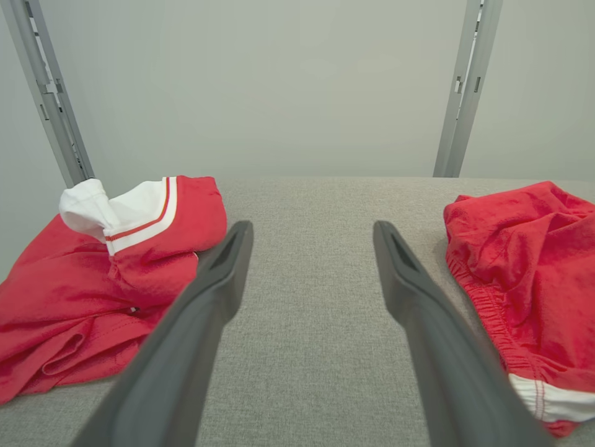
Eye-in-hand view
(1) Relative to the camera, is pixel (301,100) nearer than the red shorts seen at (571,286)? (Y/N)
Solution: N
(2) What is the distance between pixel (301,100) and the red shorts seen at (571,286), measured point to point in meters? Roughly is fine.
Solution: 0.66
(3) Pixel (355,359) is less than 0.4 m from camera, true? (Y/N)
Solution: Y
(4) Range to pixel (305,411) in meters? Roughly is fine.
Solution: 0.20
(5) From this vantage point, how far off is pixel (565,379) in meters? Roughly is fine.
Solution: 0.18
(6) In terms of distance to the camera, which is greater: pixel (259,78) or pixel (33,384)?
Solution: pixel (259,78)
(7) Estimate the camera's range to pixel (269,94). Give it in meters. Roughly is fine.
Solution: 0.74
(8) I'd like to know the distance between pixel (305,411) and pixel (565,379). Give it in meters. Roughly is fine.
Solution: 0.16
